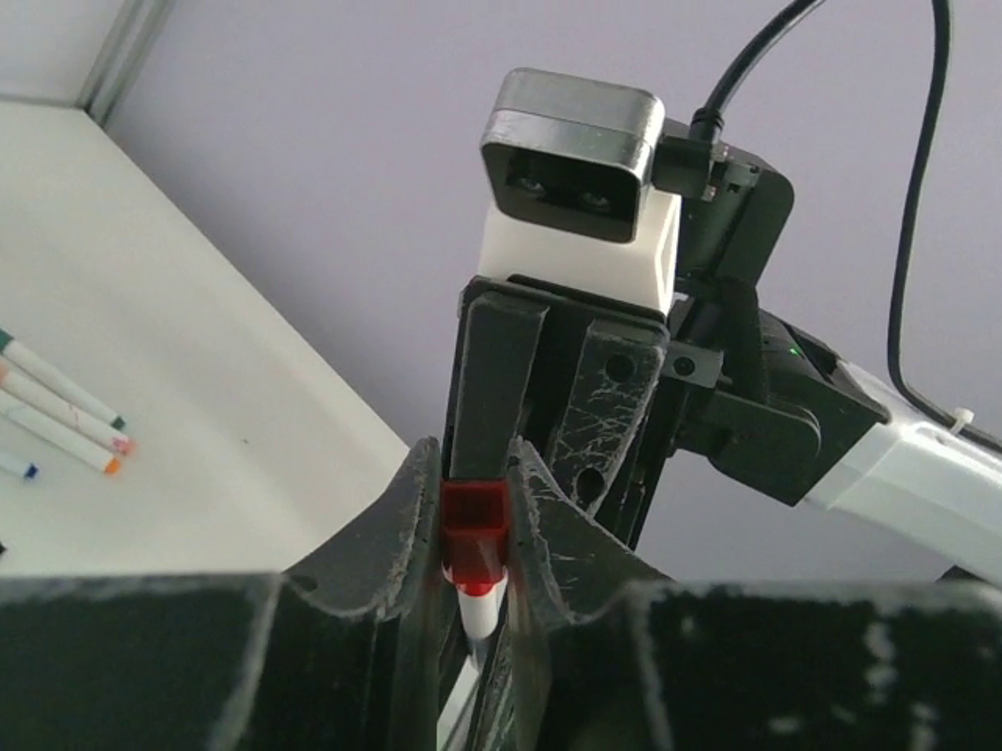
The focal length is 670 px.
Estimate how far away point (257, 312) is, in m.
0.667
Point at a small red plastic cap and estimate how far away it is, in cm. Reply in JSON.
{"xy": [473, 499], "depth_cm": 11.6}
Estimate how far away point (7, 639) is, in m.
0.033
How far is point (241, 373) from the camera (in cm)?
59.3
